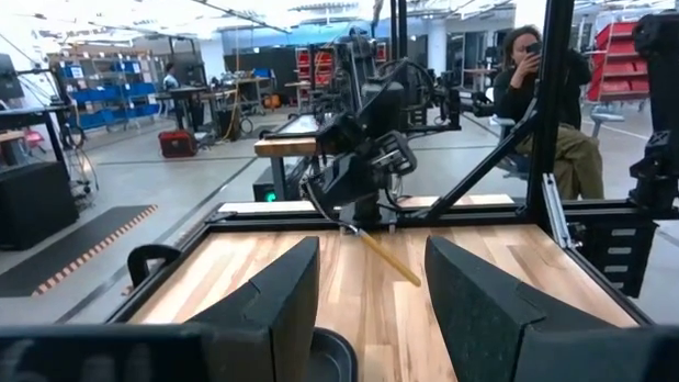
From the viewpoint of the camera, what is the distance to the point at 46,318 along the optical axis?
1.933 m

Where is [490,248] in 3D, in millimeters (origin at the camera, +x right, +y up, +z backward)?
(293, -112, -681)

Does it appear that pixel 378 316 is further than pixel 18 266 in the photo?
No

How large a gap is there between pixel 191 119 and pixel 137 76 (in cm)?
97.9

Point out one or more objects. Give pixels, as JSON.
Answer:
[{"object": "seated person", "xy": [516, 99]}]

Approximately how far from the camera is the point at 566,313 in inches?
2.42

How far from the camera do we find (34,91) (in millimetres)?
3750

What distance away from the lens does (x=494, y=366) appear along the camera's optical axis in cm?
6.8

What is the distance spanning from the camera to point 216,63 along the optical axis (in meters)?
5.645

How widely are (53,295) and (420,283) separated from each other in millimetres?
2470

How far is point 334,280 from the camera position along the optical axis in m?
0.617

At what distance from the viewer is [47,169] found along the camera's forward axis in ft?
9.979

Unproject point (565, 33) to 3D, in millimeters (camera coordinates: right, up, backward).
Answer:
(416, 290, -641)

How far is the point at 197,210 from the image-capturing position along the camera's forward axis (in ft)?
10.908

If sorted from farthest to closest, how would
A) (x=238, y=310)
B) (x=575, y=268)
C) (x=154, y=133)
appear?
(x=154, y=133)
(x=575, y=268)
(x=238, y=310)

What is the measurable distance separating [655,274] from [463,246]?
7.087 feet

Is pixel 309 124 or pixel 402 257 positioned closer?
pixel 402 257

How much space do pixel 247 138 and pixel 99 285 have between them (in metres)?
4.134
